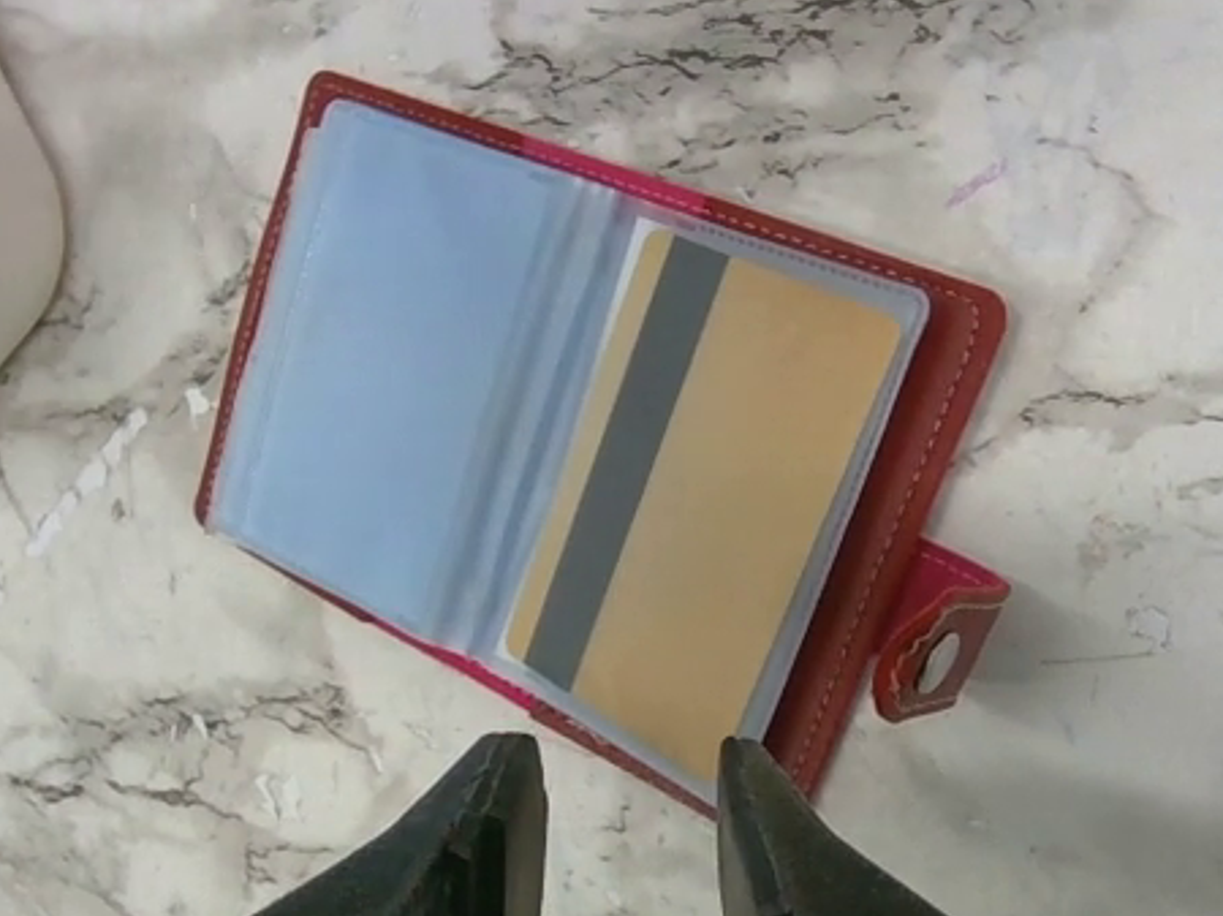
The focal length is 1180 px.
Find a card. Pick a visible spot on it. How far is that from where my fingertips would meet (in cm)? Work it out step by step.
Where the fingertips would meet: pixel (626, 762), depth ≈ 14.9 cm
Card: pixel (751, 354), depth ≈ 20.1 cm
Ahead = object depth − fingertip depth = 20.1 − 14.9 = 5.2 cm
Right of the fingertips ≈ 1.9 cm
Down from the fingertips ≈ -6.3 cm
Straight-line distance = √(ahead² + right² + down²) = √(5.2² + 1.9² + (-6.3)²) = 8.4 cm
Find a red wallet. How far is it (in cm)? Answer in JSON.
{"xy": [520, 232], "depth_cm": 22.1}
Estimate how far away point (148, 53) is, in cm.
27.4
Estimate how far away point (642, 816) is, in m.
0.230
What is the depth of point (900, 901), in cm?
9.1
